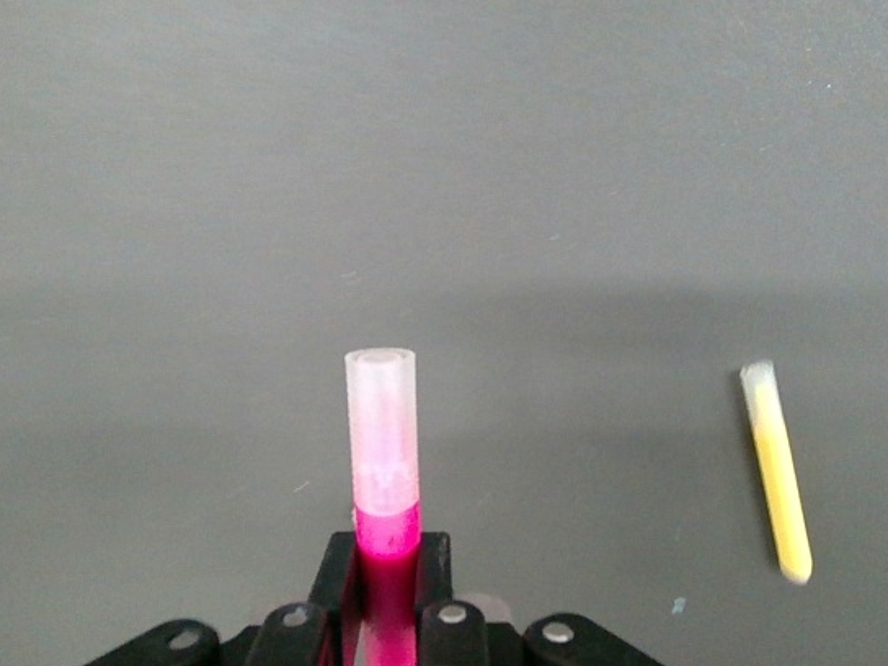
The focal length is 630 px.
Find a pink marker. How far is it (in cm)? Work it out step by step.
Location: (381, 374)
Opposite edges: (358, 546), (419, 544)
Size in pixels = sqrt((419 - 358)**2 + (546 - 544)**2) = 61 px
Actual size ~ 1.4 cm
Depth = focal length * actual size / size in pixels = 630 * 1.4 / 61 = 14.5 cm
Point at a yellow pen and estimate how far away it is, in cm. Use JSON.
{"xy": [758, 376], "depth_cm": 31.9}
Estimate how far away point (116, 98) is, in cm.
28.7
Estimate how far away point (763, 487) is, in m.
0.344
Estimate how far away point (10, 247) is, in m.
0.311
